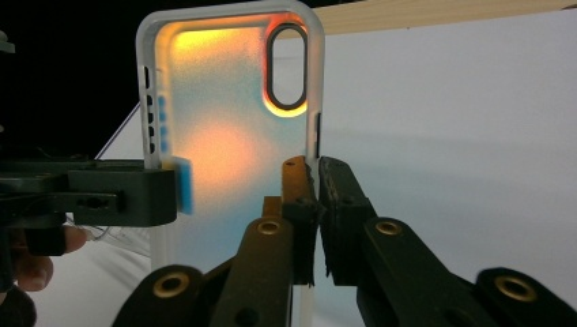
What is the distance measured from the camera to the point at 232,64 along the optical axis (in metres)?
0.107

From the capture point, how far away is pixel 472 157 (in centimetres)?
22.3

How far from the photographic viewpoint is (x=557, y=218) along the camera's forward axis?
0.596ft

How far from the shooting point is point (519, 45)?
0.256 m

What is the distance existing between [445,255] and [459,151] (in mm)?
83

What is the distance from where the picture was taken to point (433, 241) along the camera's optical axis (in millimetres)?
204

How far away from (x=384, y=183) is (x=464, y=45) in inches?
6.38

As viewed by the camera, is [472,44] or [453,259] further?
[472,44]

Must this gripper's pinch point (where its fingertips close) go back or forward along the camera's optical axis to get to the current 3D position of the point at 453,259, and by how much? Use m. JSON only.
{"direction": "forward", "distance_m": 0.081}

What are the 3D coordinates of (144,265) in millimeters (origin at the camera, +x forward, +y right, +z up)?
(305, -148, -106)

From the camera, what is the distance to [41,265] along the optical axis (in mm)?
159

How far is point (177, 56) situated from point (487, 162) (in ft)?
0.720

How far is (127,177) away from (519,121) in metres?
0.263

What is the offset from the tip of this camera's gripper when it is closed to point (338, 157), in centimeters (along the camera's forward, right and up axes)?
(16.4, 3.8, 1.2)

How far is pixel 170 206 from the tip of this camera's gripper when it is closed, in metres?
0.056

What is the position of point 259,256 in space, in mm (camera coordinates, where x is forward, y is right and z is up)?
(61, -6, -19)

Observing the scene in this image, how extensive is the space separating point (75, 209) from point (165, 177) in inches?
1.49

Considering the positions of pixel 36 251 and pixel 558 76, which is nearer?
pixel 36 251

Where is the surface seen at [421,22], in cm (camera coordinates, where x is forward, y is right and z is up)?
(35.1, 15.9, 16.8)

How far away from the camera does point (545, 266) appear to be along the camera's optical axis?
172 millimetres

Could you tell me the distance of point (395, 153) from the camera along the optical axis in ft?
0.829

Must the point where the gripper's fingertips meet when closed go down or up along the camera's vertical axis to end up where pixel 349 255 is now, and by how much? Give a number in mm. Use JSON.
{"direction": "down", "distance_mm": 17}

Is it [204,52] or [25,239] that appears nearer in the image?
[204,52]

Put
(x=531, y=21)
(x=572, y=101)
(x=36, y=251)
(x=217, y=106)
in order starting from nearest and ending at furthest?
(x=217, y=106) → (x=36, y=251) → (x=572, y=101) → (x=531, y=21)

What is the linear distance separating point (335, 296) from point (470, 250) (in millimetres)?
96

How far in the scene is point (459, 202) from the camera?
0.690 ft

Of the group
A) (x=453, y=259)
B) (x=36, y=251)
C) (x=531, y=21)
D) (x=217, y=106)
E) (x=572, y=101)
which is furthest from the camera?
(x=531, y=21)
